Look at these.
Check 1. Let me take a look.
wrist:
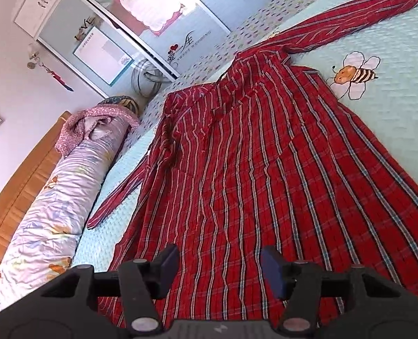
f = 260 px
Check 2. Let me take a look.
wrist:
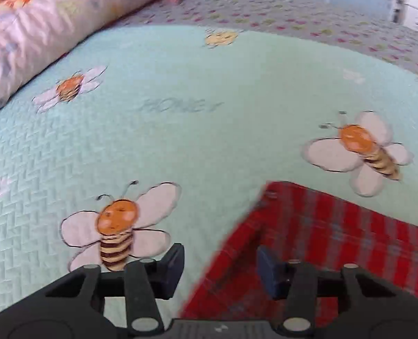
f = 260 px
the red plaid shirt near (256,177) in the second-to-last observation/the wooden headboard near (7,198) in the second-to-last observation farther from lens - The wooden headboard.
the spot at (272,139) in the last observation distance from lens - 32.1 cm.
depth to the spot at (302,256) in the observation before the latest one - 22.1 cm.
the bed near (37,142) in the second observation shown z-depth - 36.5 cm.
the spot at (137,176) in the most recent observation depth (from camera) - 29.9 cm.
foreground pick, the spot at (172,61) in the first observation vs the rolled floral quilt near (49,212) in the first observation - The rolled floral quilt near (49,212) in the first observation.
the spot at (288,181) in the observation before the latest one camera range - 29.9 cm.
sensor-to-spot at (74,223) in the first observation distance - 94.8 cm.
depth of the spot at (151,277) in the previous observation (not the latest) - 9.2 cm.
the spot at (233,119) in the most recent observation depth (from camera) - 35.2 cm.
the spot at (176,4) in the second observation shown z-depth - 89.4 cm.
